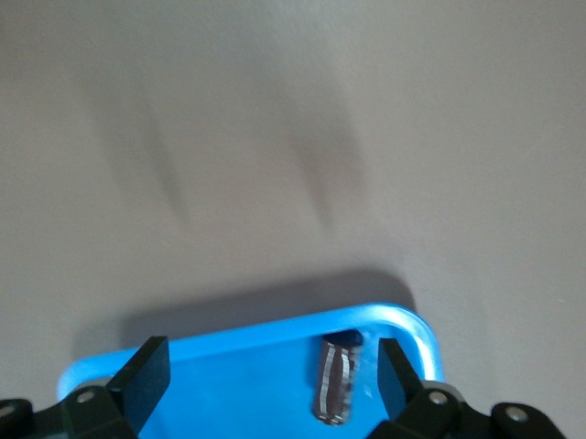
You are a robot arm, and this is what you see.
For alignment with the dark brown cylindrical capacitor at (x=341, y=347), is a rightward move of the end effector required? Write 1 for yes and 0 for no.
1
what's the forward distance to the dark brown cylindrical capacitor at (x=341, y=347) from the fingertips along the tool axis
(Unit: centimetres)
5.9 centimetres
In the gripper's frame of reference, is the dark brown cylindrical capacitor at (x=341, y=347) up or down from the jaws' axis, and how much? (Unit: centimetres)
2.2 centimetres down
